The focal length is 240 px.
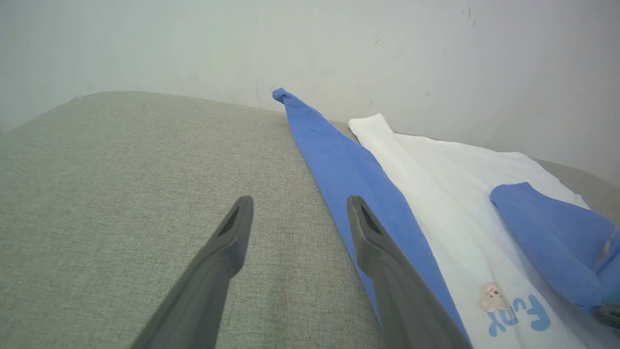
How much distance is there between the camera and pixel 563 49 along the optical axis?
473 mm

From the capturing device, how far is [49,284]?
142 millimetres

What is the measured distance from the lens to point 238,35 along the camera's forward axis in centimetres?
47.5

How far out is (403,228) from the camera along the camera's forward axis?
0.614 feet

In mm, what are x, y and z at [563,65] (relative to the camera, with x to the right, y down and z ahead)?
(571, -231, 497)

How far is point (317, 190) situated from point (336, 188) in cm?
2.0

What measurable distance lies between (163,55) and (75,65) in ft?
0.698

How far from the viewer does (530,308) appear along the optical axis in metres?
0.166

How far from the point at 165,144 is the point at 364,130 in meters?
0.265

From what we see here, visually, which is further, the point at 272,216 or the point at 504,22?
the point at 504,22

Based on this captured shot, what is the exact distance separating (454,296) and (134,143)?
33.5 centimetres

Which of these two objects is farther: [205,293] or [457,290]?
[457,290]

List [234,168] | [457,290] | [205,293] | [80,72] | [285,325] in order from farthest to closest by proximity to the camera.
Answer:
1. [80,72]
2. [234,168]
3. [457,290]
4. [285,325]
5. [205,293]

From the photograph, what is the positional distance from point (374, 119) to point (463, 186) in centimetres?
16.3

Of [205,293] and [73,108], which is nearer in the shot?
[205,293]

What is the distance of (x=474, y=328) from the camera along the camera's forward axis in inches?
6.08

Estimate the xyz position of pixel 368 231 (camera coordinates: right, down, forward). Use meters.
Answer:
(0.020, 0.021, 0.078)

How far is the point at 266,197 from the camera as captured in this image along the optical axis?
0.717 ft

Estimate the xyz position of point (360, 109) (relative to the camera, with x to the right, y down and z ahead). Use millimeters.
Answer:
(124, -143, 576)

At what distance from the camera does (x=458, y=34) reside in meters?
0.464

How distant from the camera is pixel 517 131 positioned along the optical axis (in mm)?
609

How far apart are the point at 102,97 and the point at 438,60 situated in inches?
24.83

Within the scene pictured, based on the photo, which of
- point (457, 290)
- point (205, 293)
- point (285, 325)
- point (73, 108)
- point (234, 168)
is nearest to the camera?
point (205, 293)
